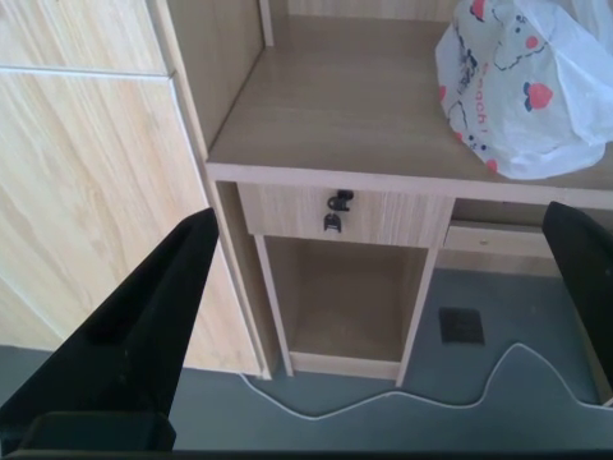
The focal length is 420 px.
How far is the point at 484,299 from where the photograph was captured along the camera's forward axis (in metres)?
1.12

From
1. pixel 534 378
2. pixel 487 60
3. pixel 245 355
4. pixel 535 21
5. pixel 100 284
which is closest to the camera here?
pixel 535 21

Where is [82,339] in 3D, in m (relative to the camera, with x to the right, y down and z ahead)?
(-0.043, 0.021, 0.084)

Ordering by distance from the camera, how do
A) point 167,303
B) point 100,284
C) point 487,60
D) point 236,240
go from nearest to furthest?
1. point 167,303
2. point 487,60
3. point 236,240
4. point 100,284

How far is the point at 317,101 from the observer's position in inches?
24.01

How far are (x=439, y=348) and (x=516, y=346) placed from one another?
0.20m

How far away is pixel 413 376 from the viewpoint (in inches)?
39.45

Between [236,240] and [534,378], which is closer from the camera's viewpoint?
[236,240]

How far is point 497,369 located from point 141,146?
3.068ft

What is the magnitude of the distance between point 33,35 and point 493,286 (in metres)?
1.12

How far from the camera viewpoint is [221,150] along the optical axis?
1.793 ft

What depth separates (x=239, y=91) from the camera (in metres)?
0.63

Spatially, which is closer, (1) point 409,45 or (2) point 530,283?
(1) point 409,45

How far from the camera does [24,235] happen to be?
2.262ft

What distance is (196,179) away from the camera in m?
0.55

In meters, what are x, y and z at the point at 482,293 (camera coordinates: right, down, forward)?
(0.487, 0.177, 1.133)

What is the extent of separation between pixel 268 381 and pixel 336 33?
2.536 feet

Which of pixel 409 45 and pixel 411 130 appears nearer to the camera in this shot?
pixel 411 130

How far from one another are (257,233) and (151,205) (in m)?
0.15

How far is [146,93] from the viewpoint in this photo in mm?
473

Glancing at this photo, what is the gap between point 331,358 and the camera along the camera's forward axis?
0.94 meters

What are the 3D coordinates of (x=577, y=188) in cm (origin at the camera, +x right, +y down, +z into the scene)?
(32.1, -4.9, 47.5)

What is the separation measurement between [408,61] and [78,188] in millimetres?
528
